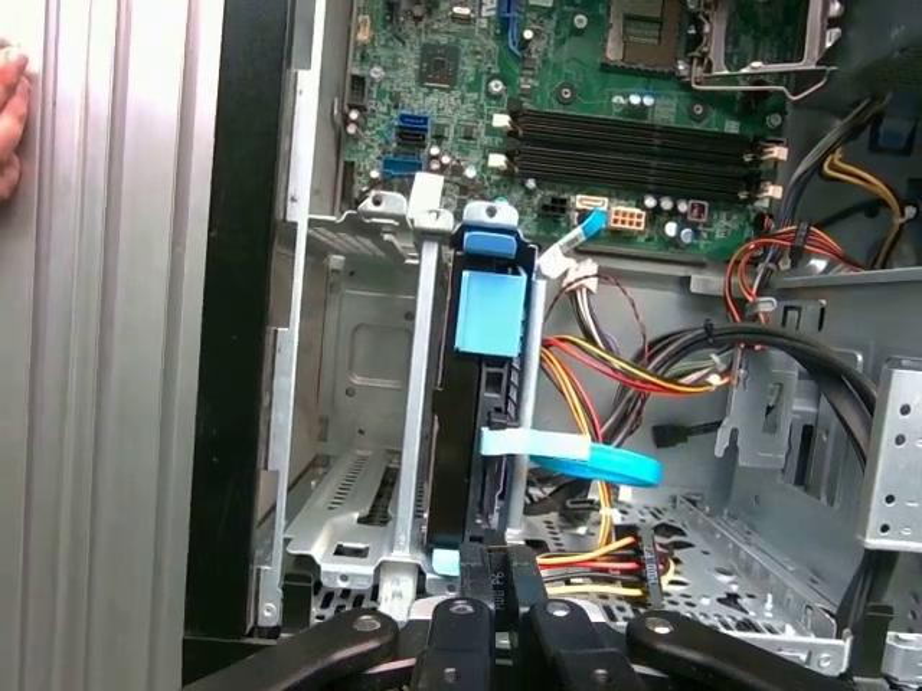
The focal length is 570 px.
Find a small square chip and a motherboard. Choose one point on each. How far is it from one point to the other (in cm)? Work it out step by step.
Small square chip: pixel (440, 58), depth ≈ 31.3 cm
Motherboard: pixel (552, 107), depth ≈ 31.7 cm
Gap in the image plane ≈ 6.8 cm
Depth gap = 31.7 − 31.3 = 0.4 cm
Straight-line distance = √(gap in the image plane² + depth gap²) = √(6.8² + 0.4²) = 6.8 cm
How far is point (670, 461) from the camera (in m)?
0.351
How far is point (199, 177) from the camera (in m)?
0.334
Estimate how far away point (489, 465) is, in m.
0.194
